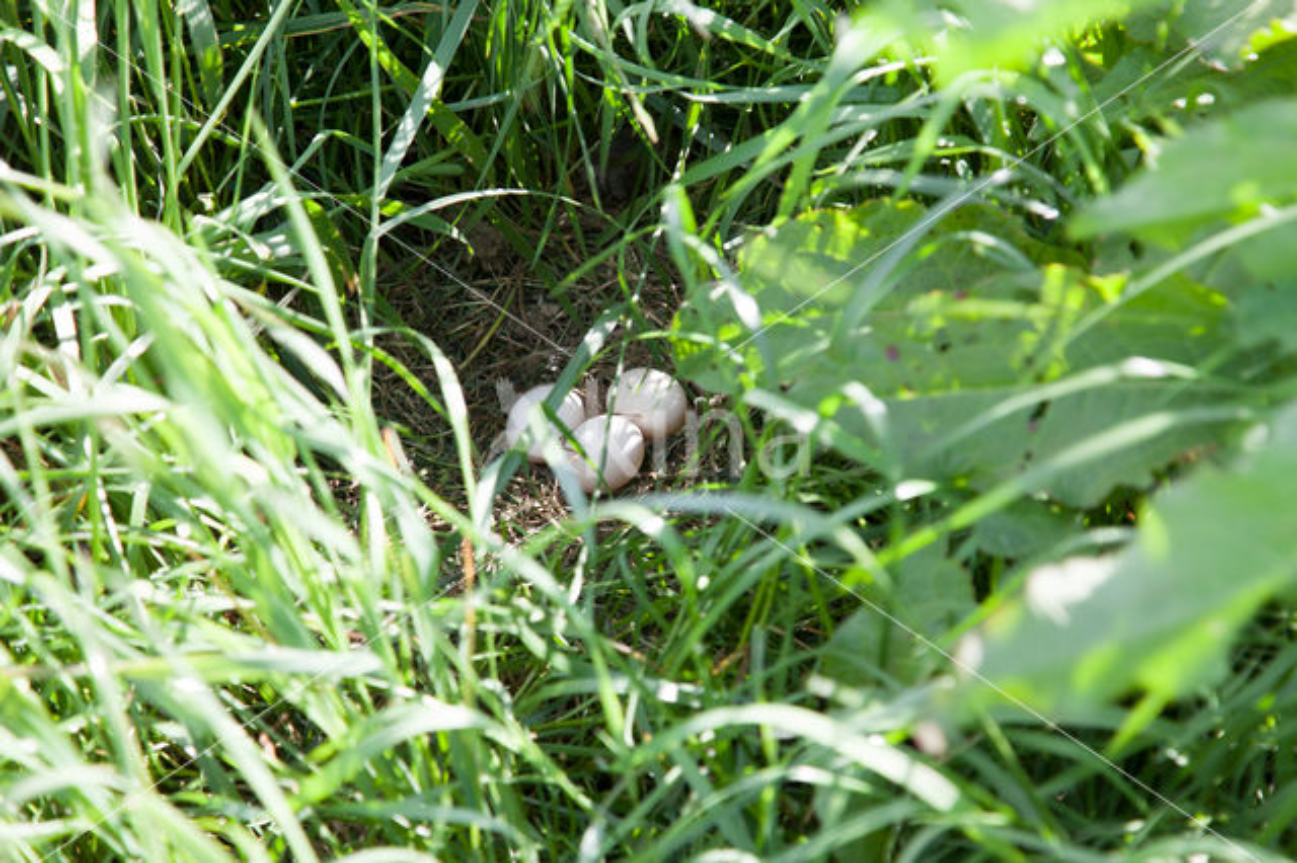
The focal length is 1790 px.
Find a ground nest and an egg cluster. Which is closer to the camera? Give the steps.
Ground nest: at (521, 347), depth ≈ 120.6 cm
Egg cluster: at (608, 428), depth ≈ 103.6 cm
Comparison: 103.6 < 120.6
Closer to the camera: egg cluster
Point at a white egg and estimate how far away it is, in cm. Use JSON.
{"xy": [649, 402], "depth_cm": 111.7}
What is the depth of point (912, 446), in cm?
85.6
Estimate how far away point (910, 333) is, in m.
0.865
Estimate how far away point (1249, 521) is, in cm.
68.0
